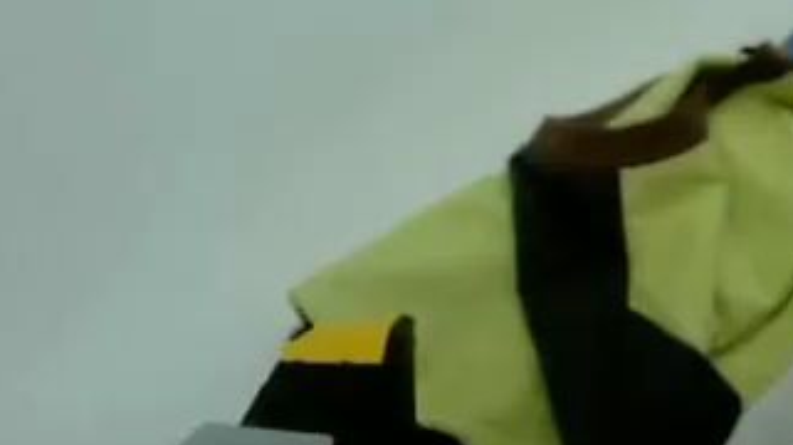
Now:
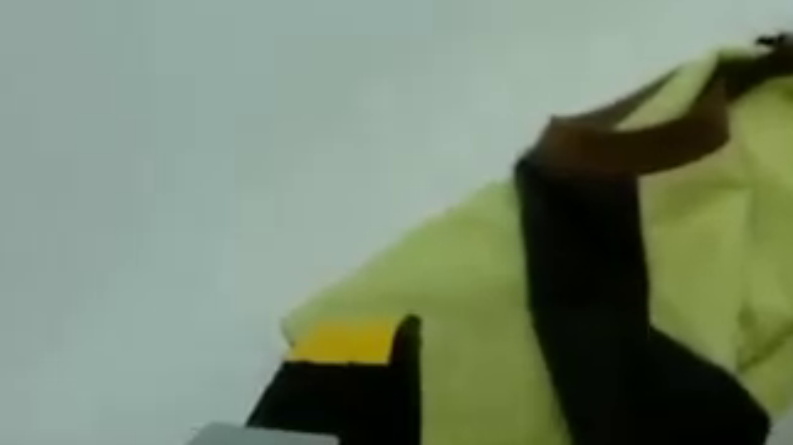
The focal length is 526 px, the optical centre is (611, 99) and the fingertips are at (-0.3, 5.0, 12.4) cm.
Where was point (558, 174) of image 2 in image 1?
[550, 169]
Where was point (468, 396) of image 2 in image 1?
[457, 369]
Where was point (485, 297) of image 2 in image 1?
[477, 280]
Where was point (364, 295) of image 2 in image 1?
[366, 274]
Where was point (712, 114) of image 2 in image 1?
[692, 116]
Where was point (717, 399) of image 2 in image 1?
[691, 380]
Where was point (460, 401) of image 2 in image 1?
[450, 373]
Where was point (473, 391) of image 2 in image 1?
[462, 365]
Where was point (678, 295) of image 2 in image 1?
[656, 281]
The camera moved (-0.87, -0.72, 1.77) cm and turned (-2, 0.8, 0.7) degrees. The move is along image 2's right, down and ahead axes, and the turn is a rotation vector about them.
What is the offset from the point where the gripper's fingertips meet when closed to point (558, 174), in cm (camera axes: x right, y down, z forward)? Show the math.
In image 1: (550, 169)
Lens distortion: small
Without the rotation = (550, 169) rotated by (2, -0.8, -0.7) degrees = (544, 151)
Parallax in y = 151 - 174 = -23 px
Pixels from centre = 151 - 99 = 52 px
Depth = (focal length × move down - pixels from centre × move ahead) / parallax = (526 × (-0.72) - 52 × 1.77) / (-23) = (-378.72 - 92.04) / (-23) = -470.76 / (-23) = 20.5 cm
Right of the camera = (x - centre x) × depth / focal length = (558 - 611) × 20.5 / 526 = -2.1 cm
Down from the camera = (y - centre y) × depth / focal length = (174 - 99) × 20.5 / 526 = 2.9 cm
Offset = (right, down, depth) - fingertips = (-2.1, 2.9, 20.5) - (-0.3, 5.0, 12.4) = (-1.8, -2.1, 8.1) cm
Between the fingers? no
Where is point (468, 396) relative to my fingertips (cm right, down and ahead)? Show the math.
In image 1: (457, 369)
Lens distortion: too large to triangulate
Estimated depth ≈ 14.2 cm
Right of the camera ≈ -4.5 cm
Down from the camera ≈ 9.4 cm
Offset = (right, down, depth) - fingertips = (-4.5, 9.4, 14.2) - (-0.3, 5.0, 12.4) = (-4.2, 4.4, 1.8) cm
Between the fingers? no
